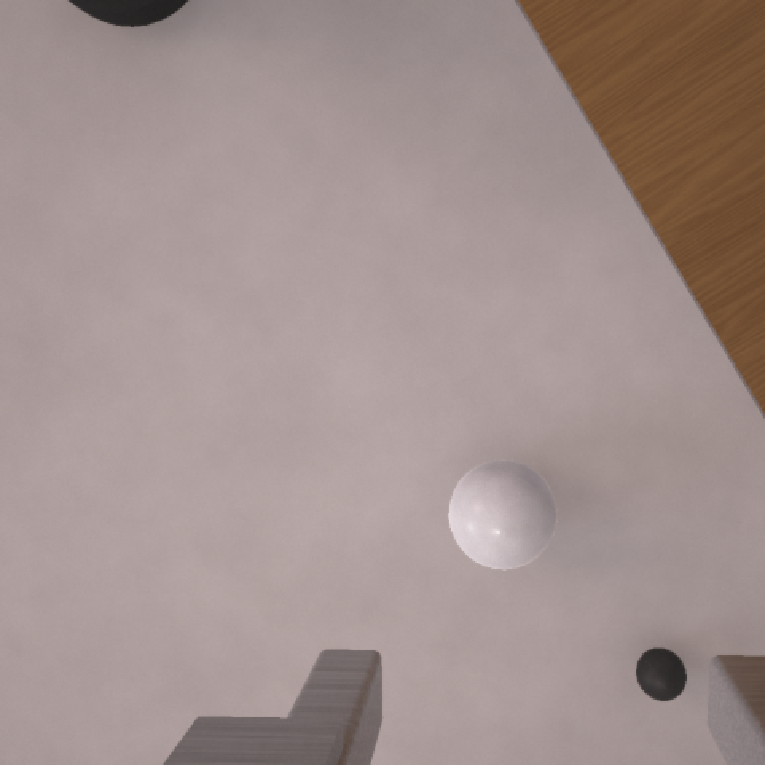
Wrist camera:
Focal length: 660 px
Of the ball seen at [502, 513] and the ball seen at [660, 674], the fingertips are closer to the ball seen at [502, 513].
The lateral and vertical move bringing the gripper in line with pixel [445, 690] is 40 mm left and 149 mm down.
Relative to the end effector, pixel [287, 410] falls on the left.
